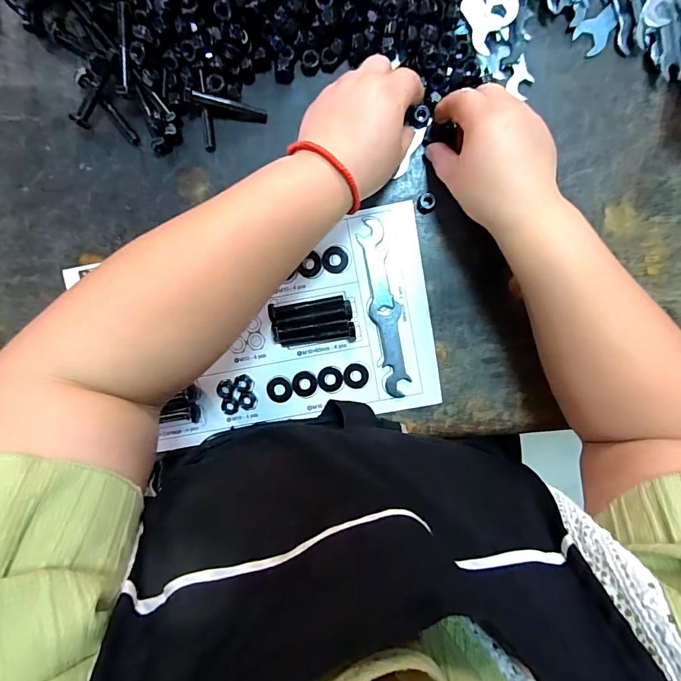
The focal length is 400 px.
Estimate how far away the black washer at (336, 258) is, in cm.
37.3
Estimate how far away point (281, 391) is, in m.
0.383
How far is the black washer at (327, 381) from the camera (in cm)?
38.3
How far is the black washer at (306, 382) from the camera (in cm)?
38.6
